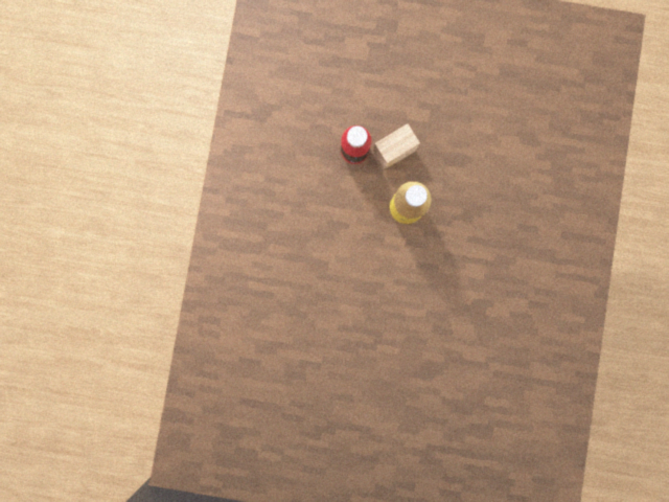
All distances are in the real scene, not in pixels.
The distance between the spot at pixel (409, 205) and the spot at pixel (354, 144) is 5.2 inches.
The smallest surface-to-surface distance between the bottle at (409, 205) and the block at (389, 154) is 1.9 inches.
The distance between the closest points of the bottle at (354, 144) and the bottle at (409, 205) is 3.2 inches.
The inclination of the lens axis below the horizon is 86 degrees.
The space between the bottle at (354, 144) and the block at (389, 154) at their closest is 0.3 inches.
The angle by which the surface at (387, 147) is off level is 1 degree.
